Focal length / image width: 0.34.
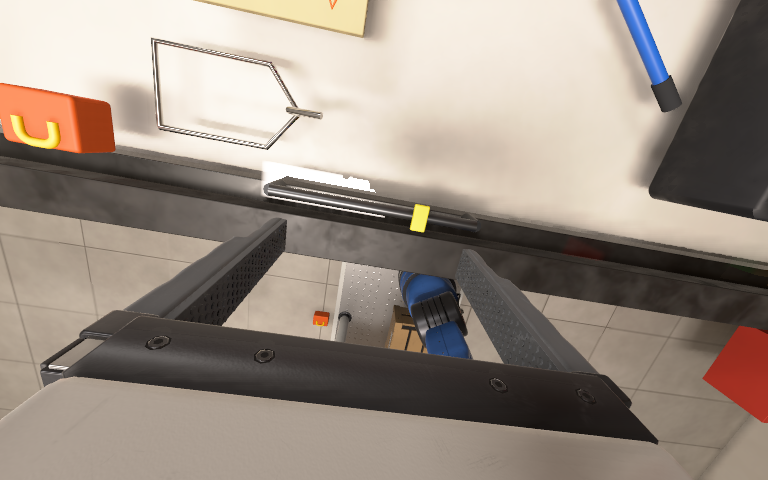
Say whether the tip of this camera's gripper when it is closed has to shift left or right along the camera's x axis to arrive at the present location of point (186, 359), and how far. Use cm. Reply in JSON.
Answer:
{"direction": "left", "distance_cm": 3.7}

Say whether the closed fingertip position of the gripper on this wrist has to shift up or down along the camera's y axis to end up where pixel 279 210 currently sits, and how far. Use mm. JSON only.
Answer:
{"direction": "up", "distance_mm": 48}

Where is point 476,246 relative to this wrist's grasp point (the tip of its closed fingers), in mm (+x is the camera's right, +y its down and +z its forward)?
(142, 3, 201)

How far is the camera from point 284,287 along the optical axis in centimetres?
148.7

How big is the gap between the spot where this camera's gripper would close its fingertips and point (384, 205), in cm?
17.4

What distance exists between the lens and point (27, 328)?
5.064 ft

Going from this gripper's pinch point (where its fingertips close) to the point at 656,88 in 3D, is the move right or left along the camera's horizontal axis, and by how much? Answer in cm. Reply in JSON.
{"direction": "right", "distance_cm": 35.9}

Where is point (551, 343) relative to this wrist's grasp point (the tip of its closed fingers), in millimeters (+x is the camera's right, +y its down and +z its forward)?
(74, 34, -96)

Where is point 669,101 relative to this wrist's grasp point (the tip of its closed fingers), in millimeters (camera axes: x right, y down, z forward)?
(376, -186, 155)

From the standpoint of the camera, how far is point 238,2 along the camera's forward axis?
32.5cm

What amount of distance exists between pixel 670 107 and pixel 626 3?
0.467 feet

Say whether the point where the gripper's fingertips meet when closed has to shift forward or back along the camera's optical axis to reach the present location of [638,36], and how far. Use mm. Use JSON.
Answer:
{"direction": "forward", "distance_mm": 134}

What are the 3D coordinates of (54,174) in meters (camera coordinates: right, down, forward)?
(-0.430, -0.086, 0.367)

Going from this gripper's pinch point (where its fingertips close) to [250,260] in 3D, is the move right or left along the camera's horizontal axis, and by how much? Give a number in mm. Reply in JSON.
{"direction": "left", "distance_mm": 60}

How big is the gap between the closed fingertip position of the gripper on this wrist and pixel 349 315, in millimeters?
1082

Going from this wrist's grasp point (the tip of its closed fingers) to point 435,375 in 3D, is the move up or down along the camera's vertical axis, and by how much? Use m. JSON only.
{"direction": "down", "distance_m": 0.027}

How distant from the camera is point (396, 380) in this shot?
0.220 feet

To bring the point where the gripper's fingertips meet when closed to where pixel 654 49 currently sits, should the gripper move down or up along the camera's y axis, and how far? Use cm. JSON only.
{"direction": "up", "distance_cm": 24.0}
